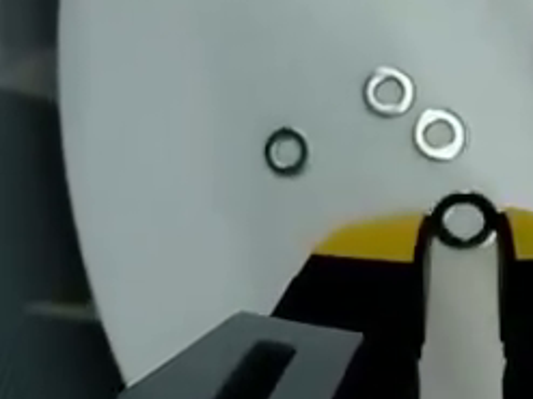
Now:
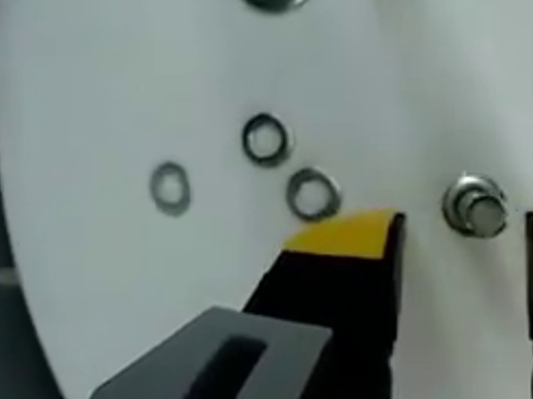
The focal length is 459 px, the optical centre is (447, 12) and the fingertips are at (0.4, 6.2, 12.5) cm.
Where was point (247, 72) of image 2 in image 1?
[359, 38]
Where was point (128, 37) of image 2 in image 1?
[226, 22]
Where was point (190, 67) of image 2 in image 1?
[299, 41]
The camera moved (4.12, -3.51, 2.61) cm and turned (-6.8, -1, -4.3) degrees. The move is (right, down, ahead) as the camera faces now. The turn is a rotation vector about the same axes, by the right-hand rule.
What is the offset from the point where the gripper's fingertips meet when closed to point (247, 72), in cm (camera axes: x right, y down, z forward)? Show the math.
In image 1: (359, 38)
Lens distortion: too large to triangulate
Depth by eye: about 15.6 cm
Right of the camera: about -7.4 cm
Down from the camera: about 2.2 cm
Offset = (right, down, depth) - fingertips = (-7.4, 2.2, 15.6) - (0.4, 6.2, 12.5) = (-7.8, -4.0, 3.1) cm
Between the fingers? no
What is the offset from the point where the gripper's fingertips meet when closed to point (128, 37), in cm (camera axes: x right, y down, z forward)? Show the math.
In image 1: (226, 22)
Lens distortion: too large to triangulate
Depth by eye: about 16.1 cm
Right of the camera: about -13.6 cm
Down from the camera: about 1.1 cm
Offset = (right, down, depth) - fingertips = (-13.6, 1.1, 16.1) - (0.4, 6.2, 12.5) = (-14.0, -5.1, 3.6) cm
Between the fingers? no
